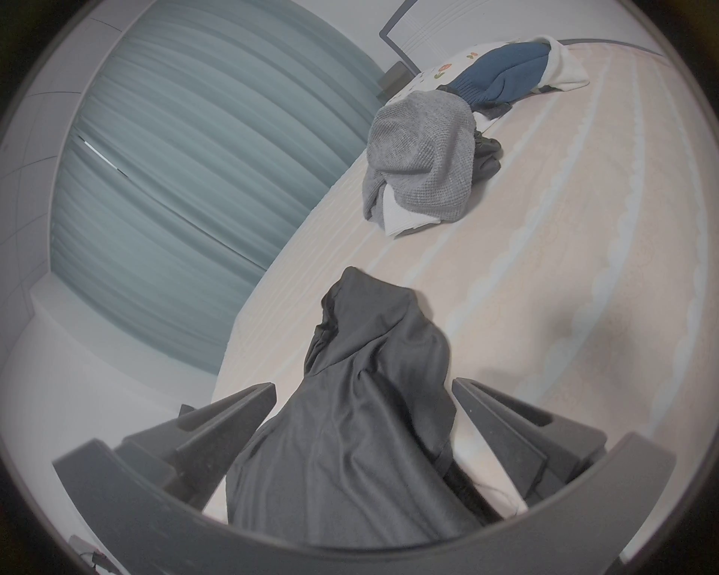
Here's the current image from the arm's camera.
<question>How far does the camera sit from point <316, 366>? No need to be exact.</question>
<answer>23 centimeters</answer>
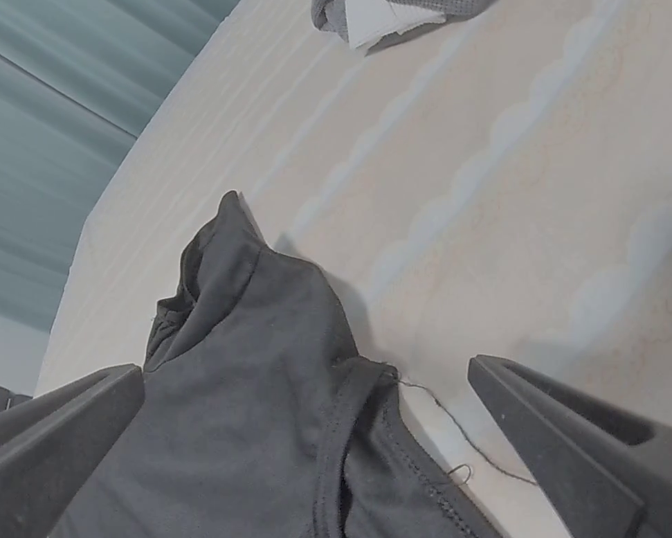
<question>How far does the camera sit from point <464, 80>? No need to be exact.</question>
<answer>17 centimeters</answer>
